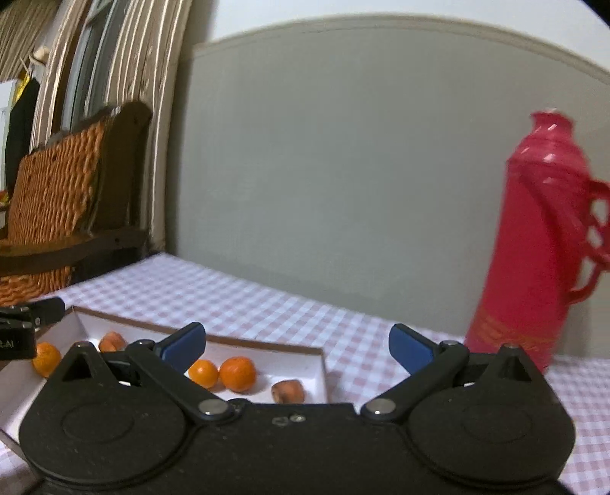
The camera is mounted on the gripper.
- Give me the range from the camera to point (312,247). Answer in cm. Tell me briefly.
- Close to 53.4 cm.
- How far is point (233,294) from me, looking through this camera? Answer in cm. Tell me briefly.
- Roughly 49.7 cm from the viewpoint.
- Depth check: which is nearer the camera, point (270,251) or point (77,101)? Answer in a sentence.
- I'd say point (270,251).
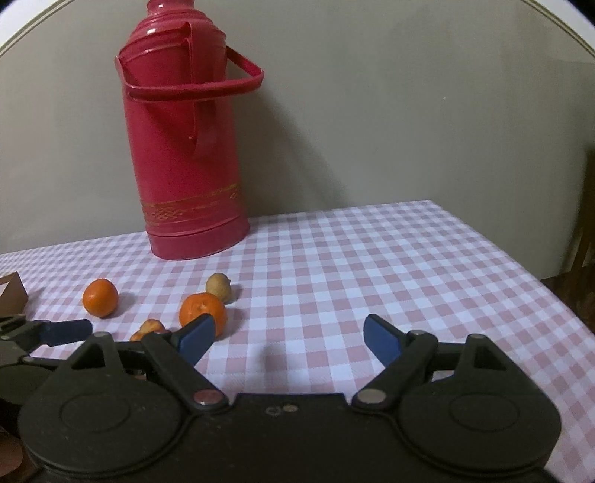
- Give me the range from the camera to point (302,175). Answer in cm. Tell me briefly.
- Close to 45.0 cm.
- How far is point (164,184) from me, looking through this camera? Answer in cm. Tell me briefly.
- Roughly 29.6 cm from the viewpoint.
- Depth check: which is nearer the camera, point (383,103) or point (218,240)? Answer in a sentence.
- I'd say point (218,240).
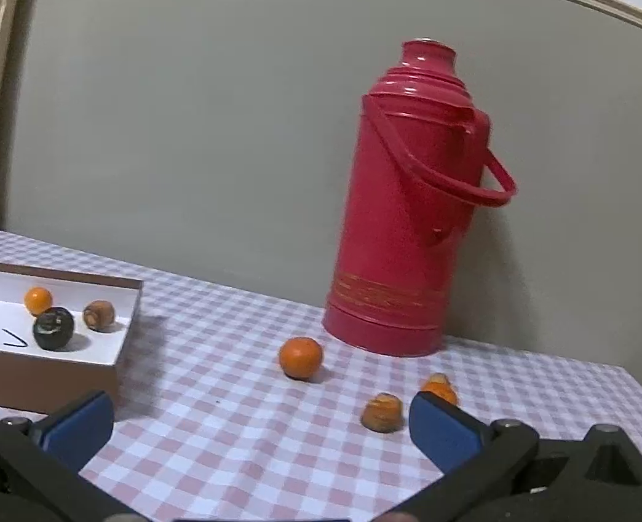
- Give me the range from the camera to point (272,211). Answer in cm. Tell me briefly.
- Close to 67.2 cm.
- How far is point (170,407) from me, looking through this camera? Answer in cm. Tell me briefly.
- Roughly 32.2 cm from the viewpoint.
- Depth check: which is nearer the camera, point (331,401) or point (231,16)? Answer in a sentence.
- I'd say point (331,401).
